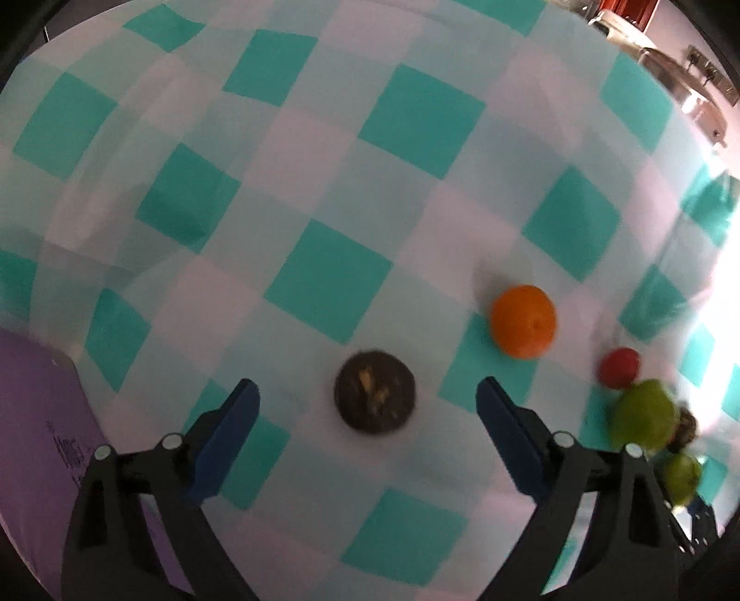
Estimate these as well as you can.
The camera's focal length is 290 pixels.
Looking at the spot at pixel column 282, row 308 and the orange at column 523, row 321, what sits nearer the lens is the orange at column 523, row 321.
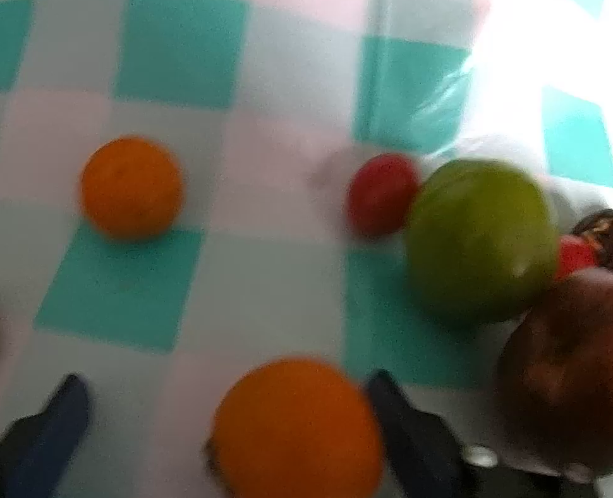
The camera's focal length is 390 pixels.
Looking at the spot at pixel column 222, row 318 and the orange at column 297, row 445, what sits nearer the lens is the orange at column 297, row 445.
